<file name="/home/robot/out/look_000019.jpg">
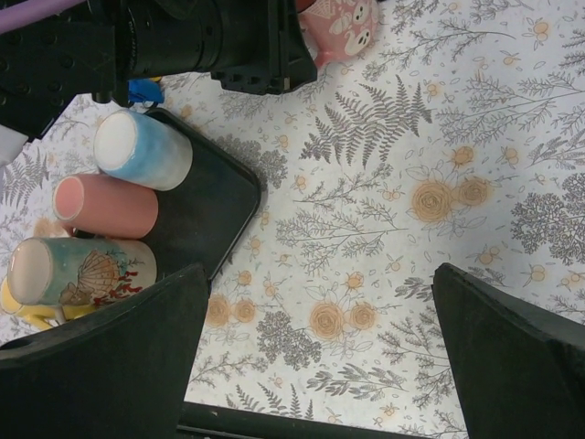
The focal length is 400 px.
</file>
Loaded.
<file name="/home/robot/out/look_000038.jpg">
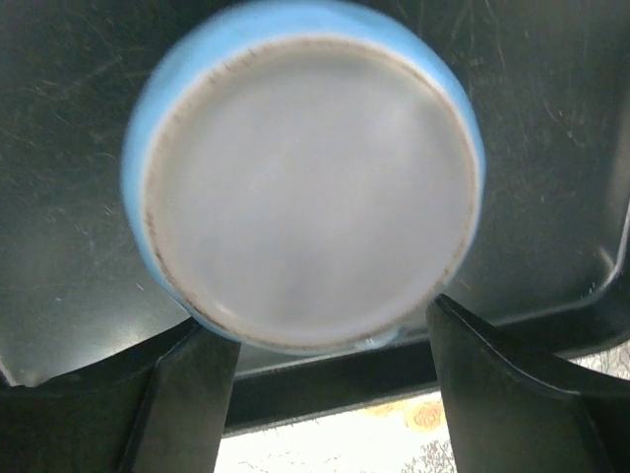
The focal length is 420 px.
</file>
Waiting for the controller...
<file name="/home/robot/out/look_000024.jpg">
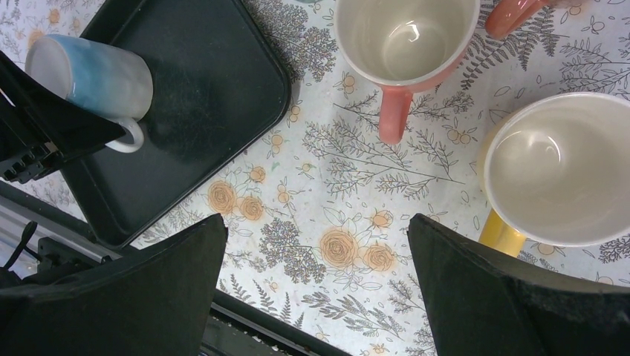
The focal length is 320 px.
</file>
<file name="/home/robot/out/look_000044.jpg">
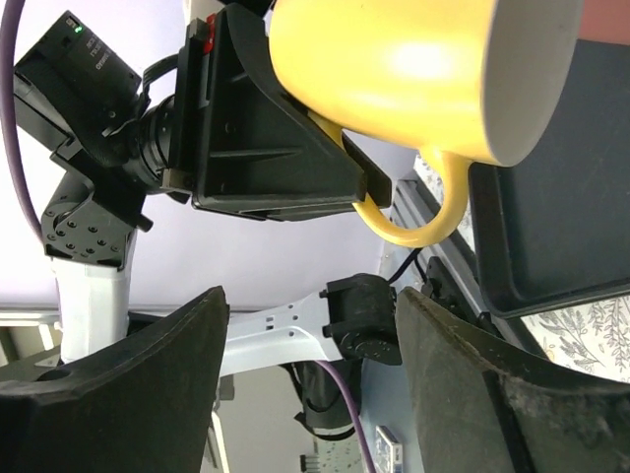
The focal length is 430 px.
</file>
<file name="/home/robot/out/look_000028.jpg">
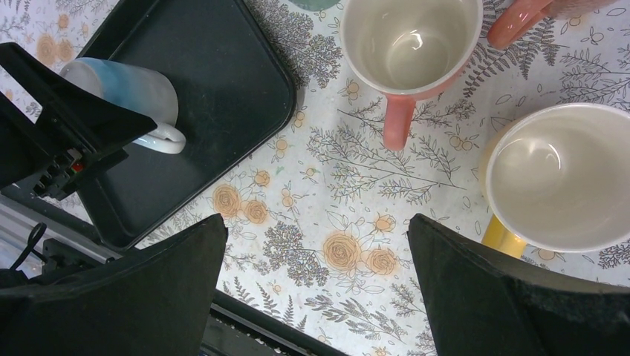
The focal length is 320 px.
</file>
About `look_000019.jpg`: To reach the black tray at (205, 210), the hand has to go left.
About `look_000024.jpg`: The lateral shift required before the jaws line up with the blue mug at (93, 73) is 225 mm to the left.
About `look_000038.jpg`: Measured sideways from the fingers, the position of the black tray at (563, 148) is 104 mm to the right.
